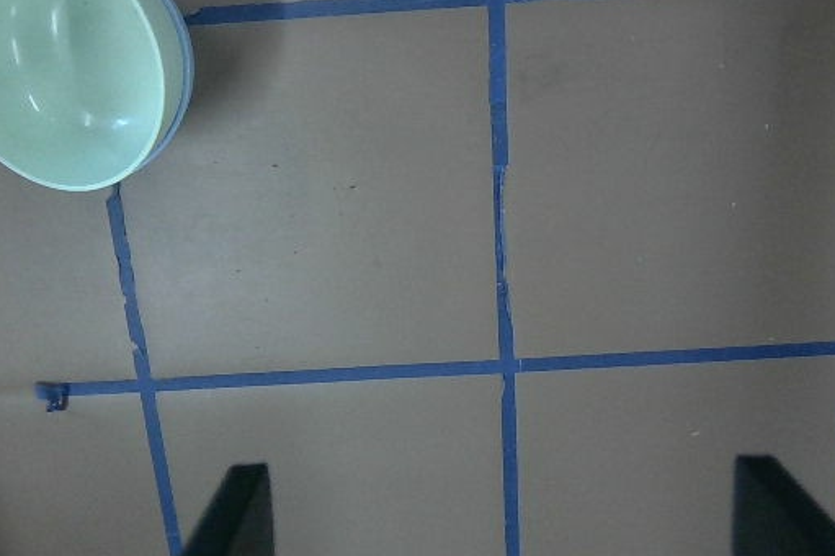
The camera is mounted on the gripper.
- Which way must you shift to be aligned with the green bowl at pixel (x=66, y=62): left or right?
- Left
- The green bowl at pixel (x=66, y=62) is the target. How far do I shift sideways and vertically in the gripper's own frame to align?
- Left: 23.3 cm, up: 10.7 cm
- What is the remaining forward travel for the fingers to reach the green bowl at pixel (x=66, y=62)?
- 29.9 cm
